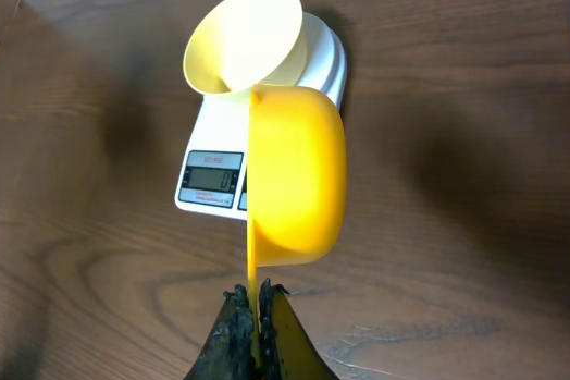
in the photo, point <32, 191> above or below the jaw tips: above
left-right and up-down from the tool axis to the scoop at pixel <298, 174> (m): right: 0.014, then up: 0.036
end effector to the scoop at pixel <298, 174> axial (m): 0.017
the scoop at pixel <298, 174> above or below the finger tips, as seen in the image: above
